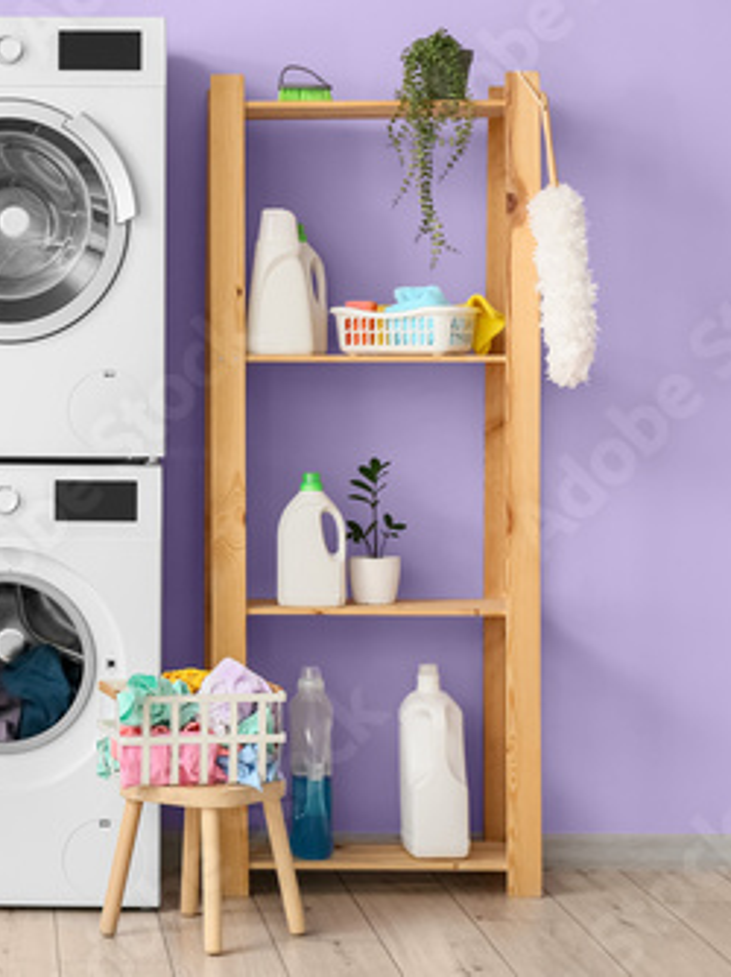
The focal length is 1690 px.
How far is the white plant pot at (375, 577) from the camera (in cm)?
334.0
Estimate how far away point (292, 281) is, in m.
3.320
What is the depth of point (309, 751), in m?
3.334
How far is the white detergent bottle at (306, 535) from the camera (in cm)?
329.7
